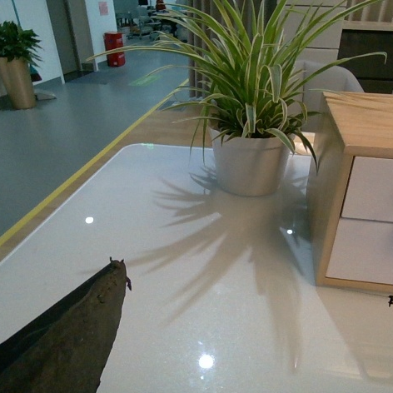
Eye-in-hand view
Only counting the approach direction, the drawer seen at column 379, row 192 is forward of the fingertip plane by 10.1 inches.
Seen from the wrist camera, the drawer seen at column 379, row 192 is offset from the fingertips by 6.4 inches right.
